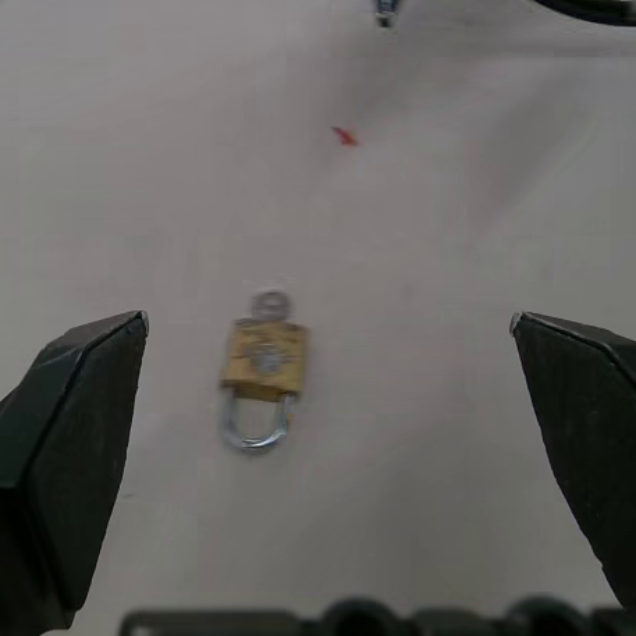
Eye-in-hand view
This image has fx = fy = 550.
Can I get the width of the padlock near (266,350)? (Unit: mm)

21 mm.

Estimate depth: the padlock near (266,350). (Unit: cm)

15.3 cm.

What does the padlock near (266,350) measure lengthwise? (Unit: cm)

3.7 cm.

